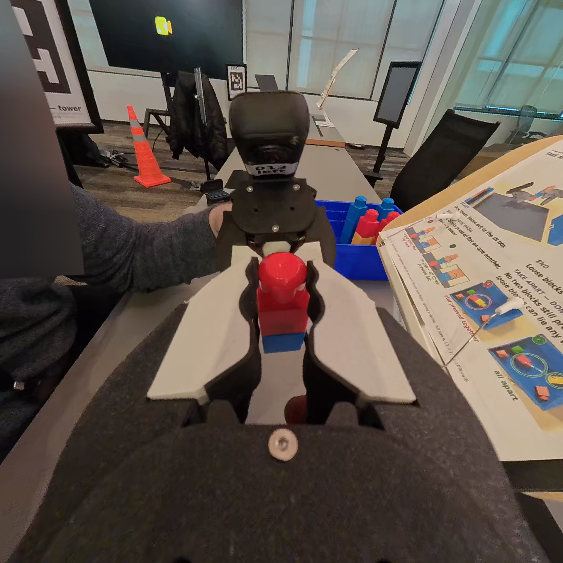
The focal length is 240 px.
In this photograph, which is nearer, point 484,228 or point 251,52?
point 484,228

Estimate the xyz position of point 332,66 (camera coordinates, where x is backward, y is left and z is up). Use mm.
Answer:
(-3932, -842, 3576)

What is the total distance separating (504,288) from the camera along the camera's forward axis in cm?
21.2

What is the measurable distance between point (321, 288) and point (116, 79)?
214.24 inches

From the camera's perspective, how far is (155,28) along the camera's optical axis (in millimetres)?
2648

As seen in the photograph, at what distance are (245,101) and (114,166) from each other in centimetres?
379.5

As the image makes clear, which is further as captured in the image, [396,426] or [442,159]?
[442,159]

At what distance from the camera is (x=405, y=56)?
3.85 metres

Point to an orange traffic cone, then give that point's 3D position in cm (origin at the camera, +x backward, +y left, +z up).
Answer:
(143, 152), at (-244.8, 143.3, 133.6)

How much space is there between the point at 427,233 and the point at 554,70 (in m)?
6.33

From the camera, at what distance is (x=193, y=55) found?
9.220 feet

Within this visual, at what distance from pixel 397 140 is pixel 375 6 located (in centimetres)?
196.4

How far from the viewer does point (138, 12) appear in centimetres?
256.6

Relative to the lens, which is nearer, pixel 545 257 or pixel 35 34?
pixel 545 257

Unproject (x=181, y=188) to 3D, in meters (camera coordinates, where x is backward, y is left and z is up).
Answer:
(-2.651, 1.124, 1.048)

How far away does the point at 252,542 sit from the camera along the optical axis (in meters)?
0.04

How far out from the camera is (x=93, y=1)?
98.67 inches

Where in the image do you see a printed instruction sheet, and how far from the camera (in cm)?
(487, 304), 21.2 cm

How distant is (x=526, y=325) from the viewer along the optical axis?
0.607 ft
